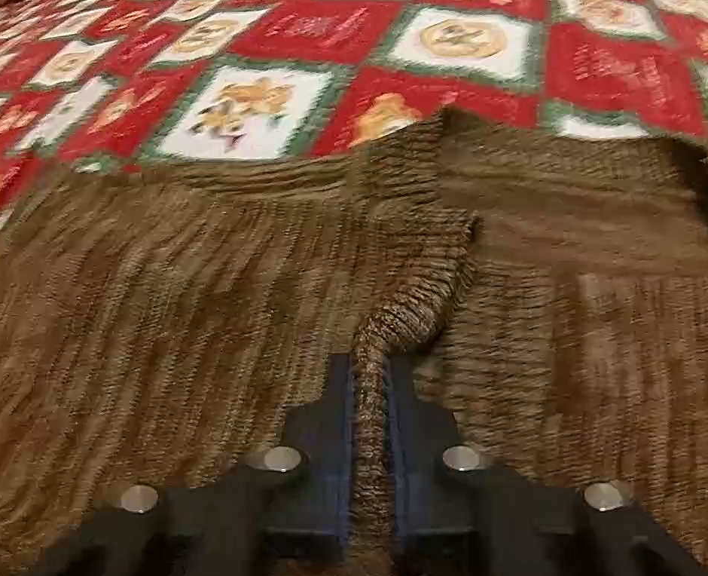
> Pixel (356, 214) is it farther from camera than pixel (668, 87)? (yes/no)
No.
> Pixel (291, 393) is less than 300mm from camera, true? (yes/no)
Yes.
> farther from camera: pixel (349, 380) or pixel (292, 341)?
Pixel (292, 341).
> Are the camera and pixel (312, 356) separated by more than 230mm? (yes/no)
No.
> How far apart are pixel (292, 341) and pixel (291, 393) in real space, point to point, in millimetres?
16mm.
